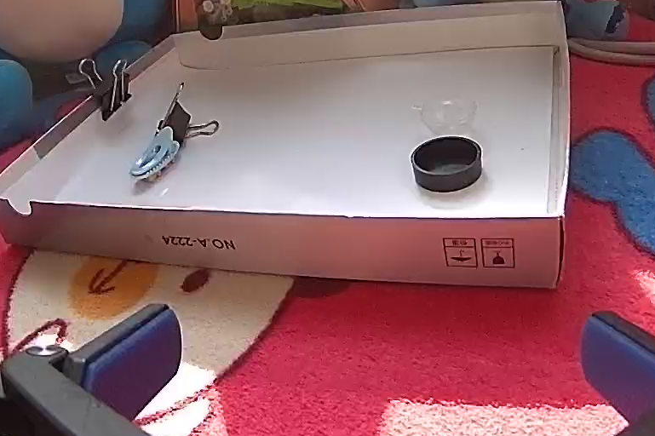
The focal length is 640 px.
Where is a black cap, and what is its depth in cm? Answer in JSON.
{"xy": [448, 163], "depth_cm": 29.9}
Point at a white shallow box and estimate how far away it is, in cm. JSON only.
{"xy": [301, 186], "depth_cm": 31.8}
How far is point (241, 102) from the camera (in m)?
0.415
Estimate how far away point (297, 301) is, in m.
0.252
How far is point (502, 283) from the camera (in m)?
0.235
